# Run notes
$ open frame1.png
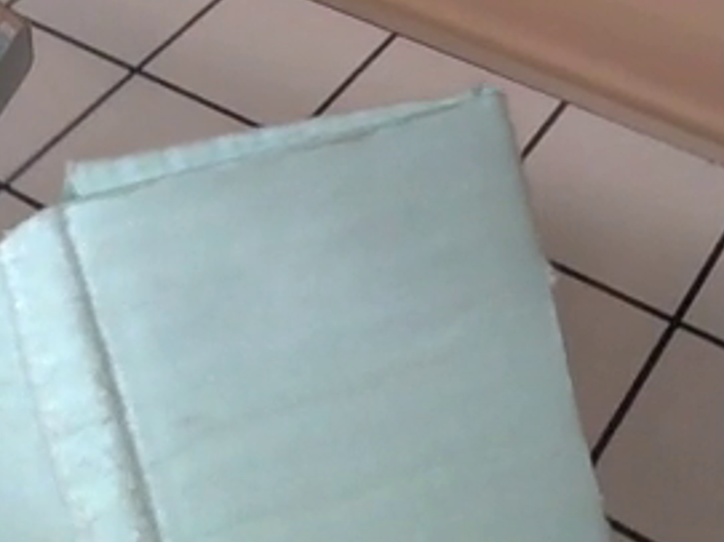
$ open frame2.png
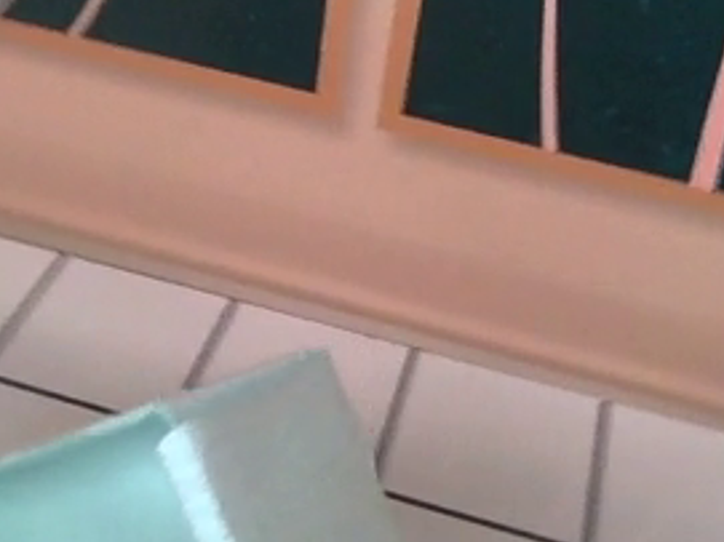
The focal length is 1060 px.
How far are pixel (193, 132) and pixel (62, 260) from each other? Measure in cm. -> 10.4
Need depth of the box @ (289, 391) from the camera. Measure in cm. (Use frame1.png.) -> 8.3
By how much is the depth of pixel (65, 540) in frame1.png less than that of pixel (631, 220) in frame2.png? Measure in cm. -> 43.6
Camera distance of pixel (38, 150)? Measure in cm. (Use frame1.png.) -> 51.7
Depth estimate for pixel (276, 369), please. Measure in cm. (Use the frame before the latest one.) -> 8.3
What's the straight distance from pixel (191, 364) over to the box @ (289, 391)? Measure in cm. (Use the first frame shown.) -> 0.8
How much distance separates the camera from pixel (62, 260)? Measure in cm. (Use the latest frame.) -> 57.3
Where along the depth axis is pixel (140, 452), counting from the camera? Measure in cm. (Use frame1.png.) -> 8.0
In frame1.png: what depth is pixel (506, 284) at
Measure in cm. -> 9.0
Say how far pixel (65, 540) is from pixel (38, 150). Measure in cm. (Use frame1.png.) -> 46.3
